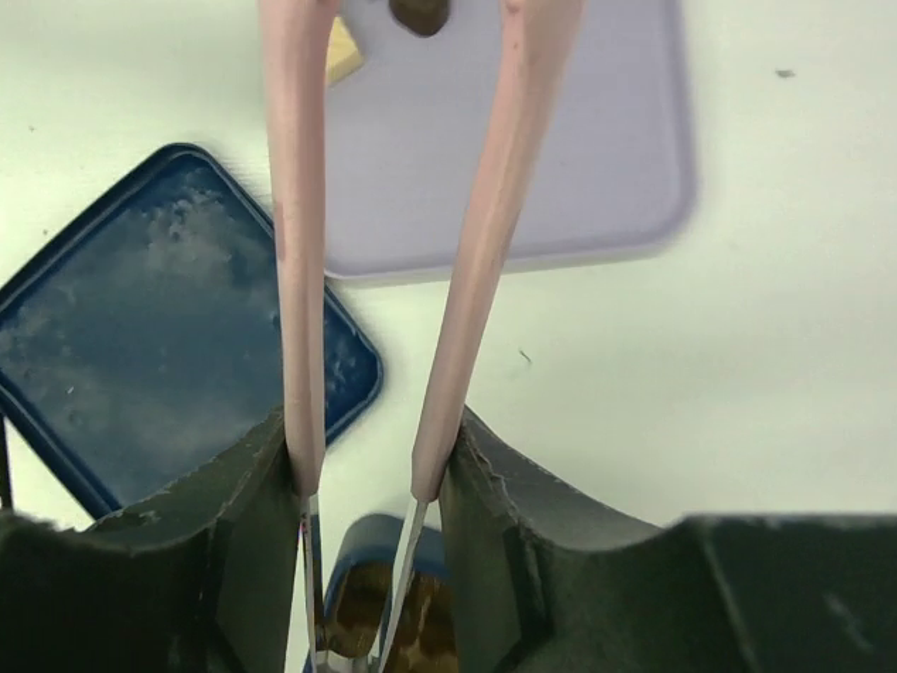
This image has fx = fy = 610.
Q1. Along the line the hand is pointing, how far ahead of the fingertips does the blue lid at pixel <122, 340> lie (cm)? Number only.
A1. 13.9

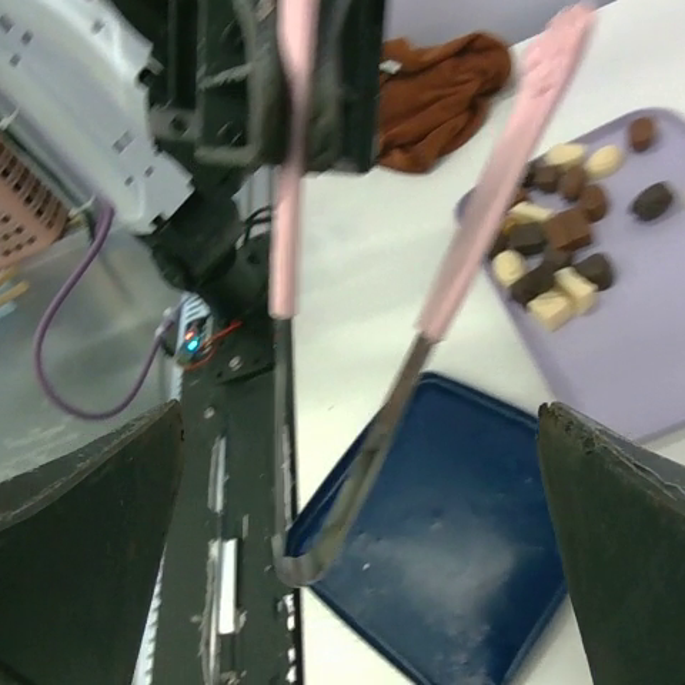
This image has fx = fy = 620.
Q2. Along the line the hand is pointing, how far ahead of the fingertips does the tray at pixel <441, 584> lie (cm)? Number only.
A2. 5.0

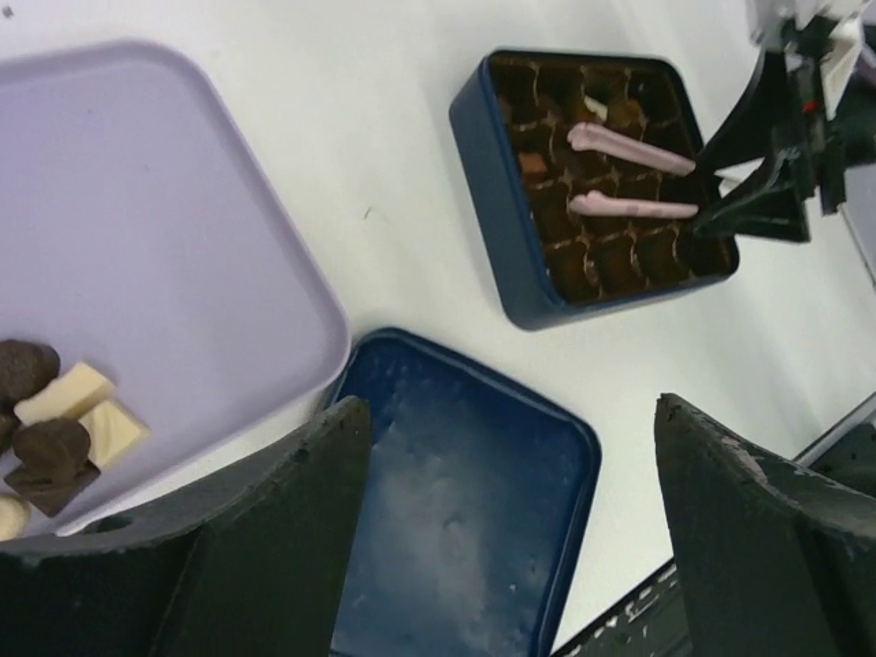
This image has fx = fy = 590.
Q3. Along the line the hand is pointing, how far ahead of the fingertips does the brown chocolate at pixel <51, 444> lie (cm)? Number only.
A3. 4.5

